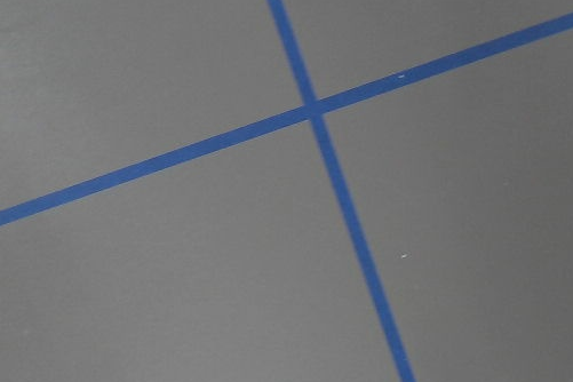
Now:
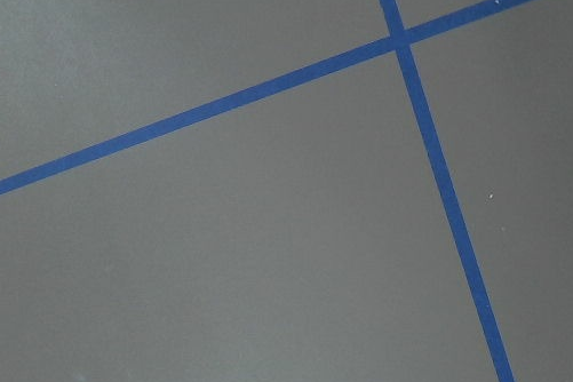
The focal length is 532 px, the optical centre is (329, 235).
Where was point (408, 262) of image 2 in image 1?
[327, 319]
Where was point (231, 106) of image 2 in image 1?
[151, 170]
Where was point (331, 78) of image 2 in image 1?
[248, 144]
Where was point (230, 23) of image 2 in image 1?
[149, 90]
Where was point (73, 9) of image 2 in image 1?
out of view
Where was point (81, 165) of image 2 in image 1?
out of view
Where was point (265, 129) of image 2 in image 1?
[185, 193]
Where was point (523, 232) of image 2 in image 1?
[433, 289]
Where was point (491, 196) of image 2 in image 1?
[402, 255]
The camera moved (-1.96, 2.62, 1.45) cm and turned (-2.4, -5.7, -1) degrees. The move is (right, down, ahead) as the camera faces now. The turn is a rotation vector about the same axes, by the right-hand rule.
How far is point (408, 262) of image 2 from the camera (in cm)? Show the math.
Match in image 1: (327, 319)
Lens distortion: small
With the camera's turn undone = (327, 319) rotated by (2.4, 5.7, 1) degrees = (379, 297)
Parallax in y = 297 − 262 = 35 px
Pixels from centre = 297 − 235 = 62 px
Depth = (focal length × move down − pixels from centre × move ahead) / parallax = (532 × 2.62 − 62 × 1.45) / 35 = (1393.84 − 89.9) / 35 = 1303.94 / 35 = 37.3 cm
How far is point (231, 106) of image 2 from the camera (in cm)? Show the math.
Match in image 1: (151, 170)
Lens distortion: small
With the camera's turn undone = (151, 170) rotated by (2.4, 5.7, 1) degrees = (209, 147)
Parallax in y = 147 − 106 = 41 px
Pixels from centre = 147 − 235 = -88 px
Depth = (focal length × move down − pixels from centre × move ahead) / parallax = (532 × 2.62 − (-88) × 1.45) / 41 = (1393.84 − (-127.6)) / 41 = 1521.44 / 41 = 37.1 cm
